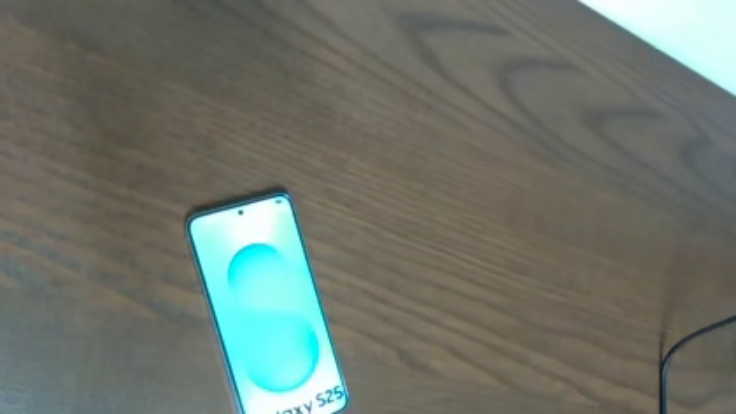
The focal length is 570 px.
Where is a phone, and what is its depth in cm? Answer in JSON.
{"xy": [246, 237], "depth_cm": 35.2}
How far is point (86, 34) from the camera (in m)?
0.329
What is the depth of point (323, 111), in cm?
39.1
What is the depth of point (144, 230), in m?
0.334
